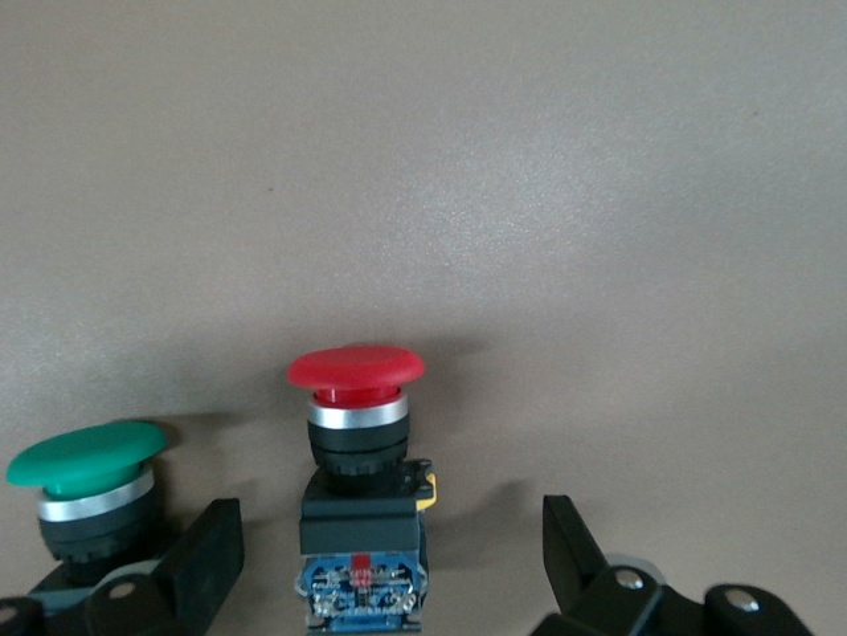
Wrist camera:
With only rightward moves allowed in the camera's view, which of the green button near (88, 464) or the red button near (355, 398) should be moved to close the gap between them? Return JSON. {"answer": "the green button"}
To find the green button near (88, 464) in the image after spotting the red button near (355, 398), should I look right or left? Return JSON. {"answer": "left"}
